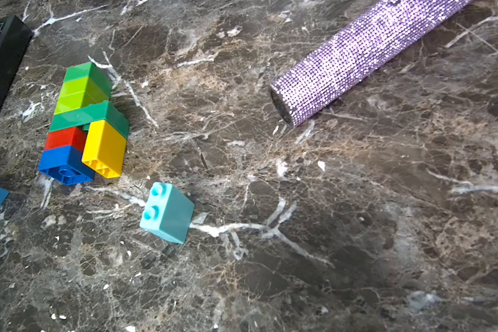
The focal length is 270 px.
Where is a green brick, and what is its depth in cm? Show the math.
Position in the image: (80, 117)
Opposite edges: (56, 114), (127, 121)
Size in pixels = sqrt((127 - 56)^2 + (121 - 114)^2) = 71 px
Physical size ≈ 6.7 cm
Distance from the camera = focal length * physical size / size in pixels = 270 * 6.7 / 71 = 25.5 cm
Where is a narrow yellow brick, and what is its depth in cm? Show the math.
Position in the image: (103, 148)
Opposite edges: (99, 174), (110, 125)
Size in pixels = sqrt((110 - 99)^2 + (174 - 125)^2) = 50 px
Physical size ≈ 4.3 cm
Distance from the camera = focal length * physical size / size in pixels = 270 * 4.3 / 50 = 23.2 cm
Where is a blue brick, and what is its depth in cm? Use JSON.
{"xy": [166, 214], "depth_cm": 18.4}
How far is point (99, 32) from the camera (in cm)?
35.4
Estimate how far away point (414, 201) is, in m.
0.179
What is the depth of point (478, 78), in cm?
19.9
